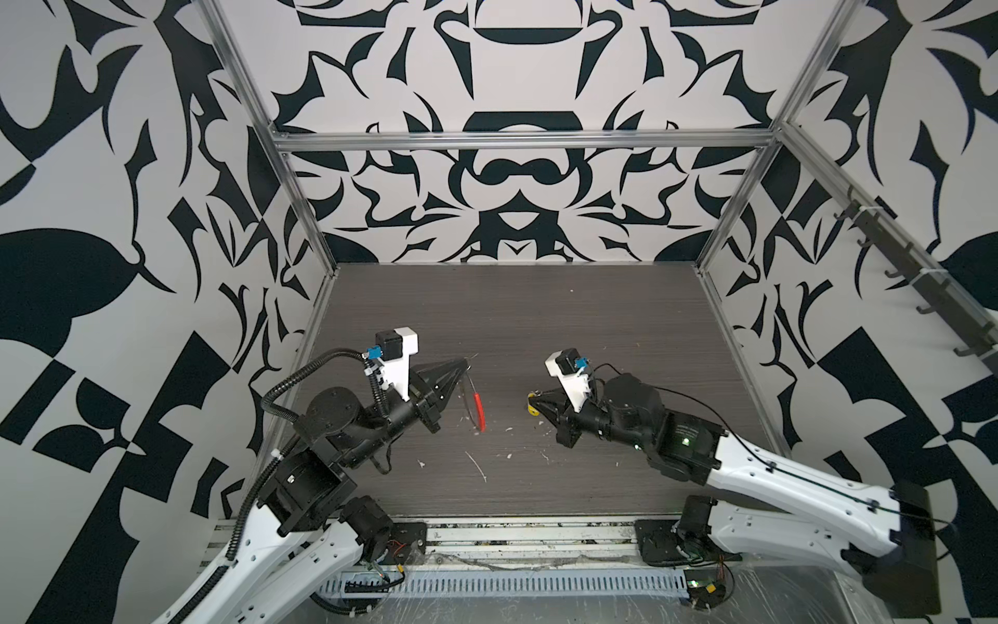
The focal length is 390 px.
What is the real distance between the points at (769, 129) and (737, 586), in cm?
97.7
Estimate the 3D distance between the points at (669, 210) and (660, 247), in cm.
14.0
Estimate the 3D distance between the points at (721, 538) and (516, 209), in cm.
86.0
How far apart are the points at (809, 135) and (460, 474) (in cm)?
106.0
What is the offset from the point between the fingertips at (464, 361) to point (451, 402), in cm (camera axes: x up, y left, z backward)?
-5.8, 1.7, 2.0
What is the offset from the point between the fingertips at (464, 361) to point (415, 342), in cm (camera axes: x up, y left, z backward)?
3.6, 5.6, 8.3
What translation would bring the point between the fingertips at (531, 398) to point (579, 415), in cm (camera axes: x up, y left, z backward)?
-0.6, -6.7, 8.6
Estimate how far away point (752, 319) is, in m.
1.022
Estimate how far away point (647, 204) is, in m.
1.125
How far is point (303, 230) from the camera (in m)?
1.131
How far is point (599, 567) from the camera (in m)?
0.728
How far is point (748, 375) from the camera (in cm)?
104.0
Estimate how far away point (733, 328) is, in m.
1.136
